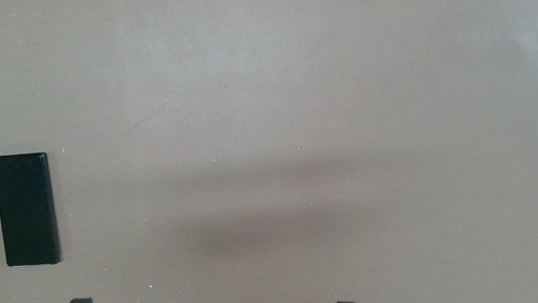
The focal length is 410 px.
Let's figure out how wide the phone at column 25, row 209 is. A rough figure will do. -> 3 inches
Estimate the actual length of the phone at column 25, row 209. A rough figure will do. -> 6 inches
depth from camera for the phone at column 25, row 209
A rough figure will do. -> 22 inches
